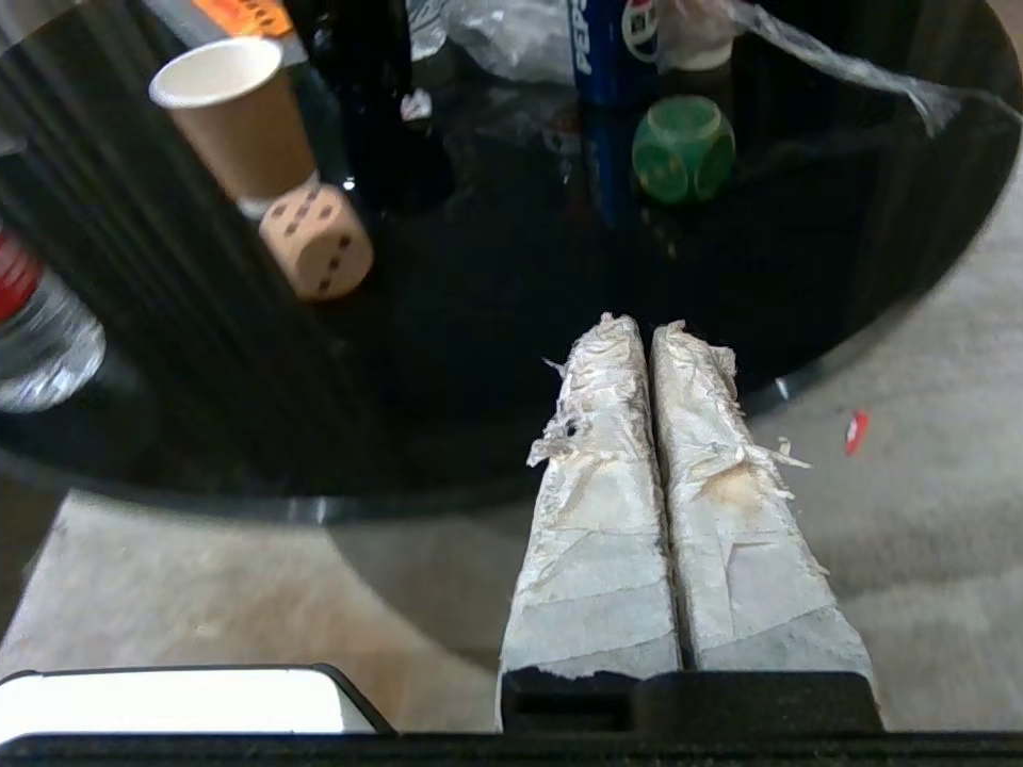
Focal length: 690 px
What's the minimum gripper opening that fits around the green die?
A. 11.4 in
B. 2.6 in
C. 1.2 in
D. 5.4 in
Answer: B
